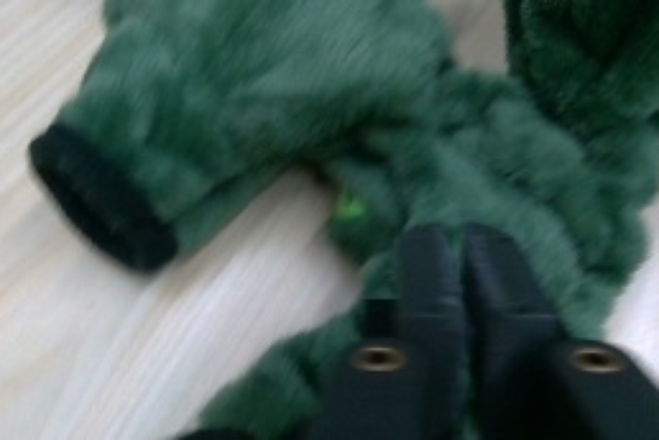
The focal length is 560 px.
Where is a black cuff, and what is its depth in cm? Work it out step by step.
Pixel: (98, 200)
Opposite edges: (36, 137), (164, 265)
Size in the image = √((164 − 36)² + (265 − 137)²) = 181 px
Real size ≈ 4.8 cm
Depth = focal length × real size / size in the image = 560 × 4.8 / 181 = 14.9 cm
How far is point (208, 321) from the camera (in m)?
0.168
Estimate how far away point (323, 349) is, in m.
0.131
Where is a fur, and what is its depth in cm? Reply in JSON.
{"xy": [481, 180], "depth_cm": 16.1}
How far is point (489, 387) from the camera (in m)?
0.077
